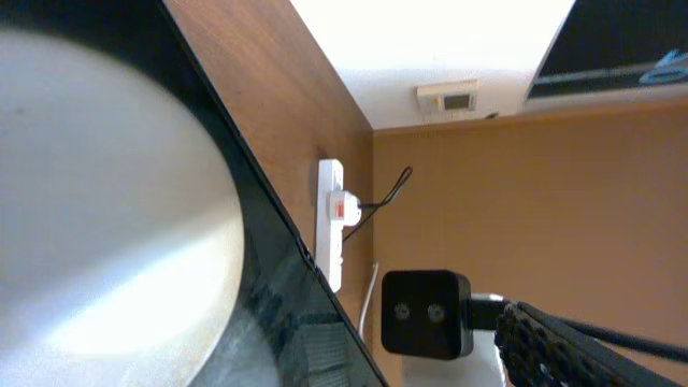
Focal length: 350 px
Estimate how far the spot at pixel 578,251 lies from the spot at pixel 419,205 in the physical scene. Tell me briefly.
Looks like 37 cm.

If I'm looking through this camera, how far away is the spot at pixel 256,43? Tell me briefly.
39 cm or so.

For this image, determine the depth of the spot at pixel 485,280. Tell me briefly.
Around 83 cm.

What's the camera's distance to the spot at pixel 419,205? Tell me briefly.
92 cm from the camera.

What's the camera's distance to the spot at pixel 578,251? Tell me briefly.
It's 79 cm away.

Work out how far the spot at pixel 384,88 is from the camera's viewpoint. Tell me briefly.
Roughly 73 cm.

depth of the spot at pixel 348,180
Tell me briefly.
Its depth is about 72 cm.

